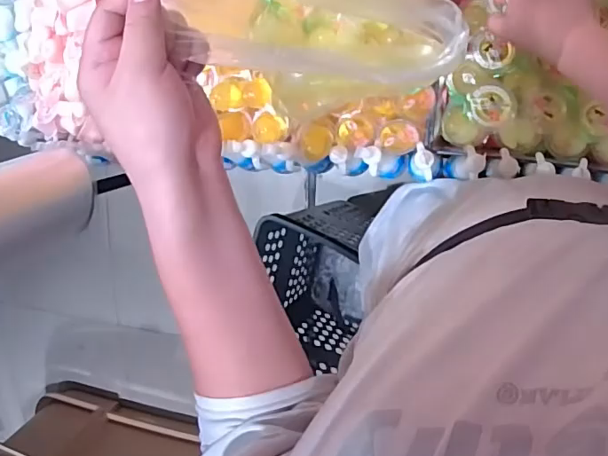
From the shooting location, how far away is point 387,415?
0.822 ft

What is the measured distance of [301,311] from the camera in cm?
142.8

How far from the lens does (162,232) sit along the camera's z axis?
12.77 inches

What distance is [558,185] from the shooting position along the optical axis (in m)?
0.41

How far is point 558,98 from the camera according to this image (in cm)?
54.1

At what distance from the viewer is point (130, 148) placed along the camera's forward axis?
0.31 meters

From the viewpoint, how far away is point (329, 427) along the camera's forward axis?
0.924 ft

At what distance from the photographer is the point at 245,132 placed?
625mm

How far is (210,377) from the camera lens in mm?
385
